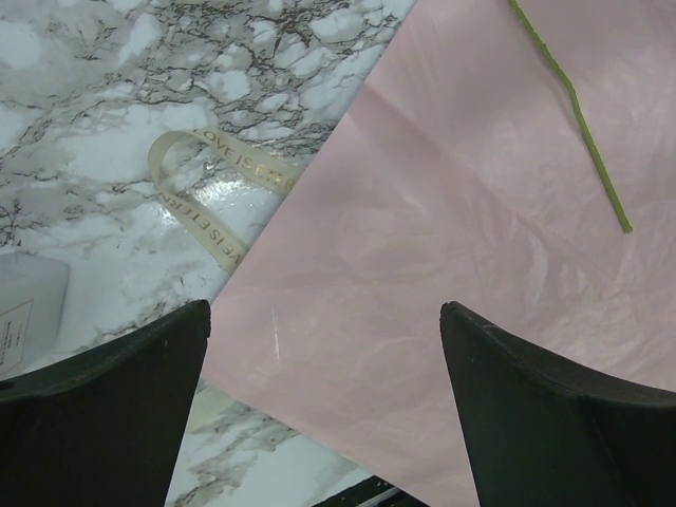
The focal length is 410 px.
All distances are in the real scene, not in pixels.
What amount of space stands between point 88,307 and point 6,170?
11.5 centimetres

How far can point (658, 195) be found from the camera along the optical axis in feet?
1.221

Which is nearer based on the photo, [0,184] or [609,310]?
[0,184]

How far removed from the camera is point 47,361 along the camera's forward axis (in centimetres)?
32.7

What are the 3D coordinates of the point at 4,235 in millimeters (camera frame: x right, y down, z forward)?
(-252, -18, 307)

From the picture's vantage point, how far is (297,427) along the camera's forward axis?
35.1 centimetres

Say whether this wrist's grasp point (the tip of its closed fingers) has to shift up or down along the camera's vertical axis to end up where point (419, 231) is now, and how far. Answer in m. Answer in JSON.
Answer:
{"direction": "up", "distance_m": 0.041}

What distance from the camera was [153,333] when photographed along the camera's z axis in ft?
0.358

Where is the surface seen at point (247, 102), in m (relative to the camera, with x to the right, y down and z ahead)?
(-0.071, -0.118, 0.314)

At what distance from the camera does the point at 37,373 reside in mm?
83

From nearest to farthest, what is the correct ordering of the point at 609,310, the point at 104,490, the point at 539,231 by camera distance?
the point at 104,490, the point at 539,231, the point at 609,310

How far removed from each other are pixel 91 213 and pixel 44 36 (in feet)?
0.413

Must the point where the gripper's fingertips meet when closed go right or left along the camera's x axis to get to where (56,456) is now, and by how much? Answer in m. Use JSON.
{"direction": "left", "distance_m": 0.043}

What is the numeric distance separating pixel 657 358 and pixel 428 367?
23.7 cm

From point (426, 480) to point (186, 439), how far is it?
0.727ft

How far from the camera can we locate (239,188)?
32.3 cm

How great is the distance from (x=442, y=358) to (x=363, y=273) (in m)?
0.108

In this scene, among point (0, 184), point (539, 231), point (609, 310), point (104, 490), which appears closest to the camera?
point (104, 490)

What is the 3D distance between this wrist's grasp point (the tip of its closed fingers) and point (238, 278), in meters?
0.191

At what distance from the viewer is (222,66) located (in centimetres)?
30.7

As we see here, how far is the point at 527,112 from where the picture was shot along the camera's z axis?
0.342 m

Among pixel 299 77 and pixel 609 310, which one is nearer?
pixel 299 77

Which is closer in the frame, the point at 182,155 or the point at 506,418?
the point at 506,418

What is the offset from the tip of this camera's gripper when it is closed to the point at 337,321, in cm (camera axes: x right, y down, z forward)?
(0.4, 3.4, 19.5)

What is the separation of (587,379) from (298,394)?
0.297m

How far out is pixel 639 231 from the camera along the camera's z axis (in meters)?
0.376

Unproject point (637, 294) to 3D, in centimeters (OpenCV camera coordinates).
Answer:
(28.1, 3.4, 38.7)
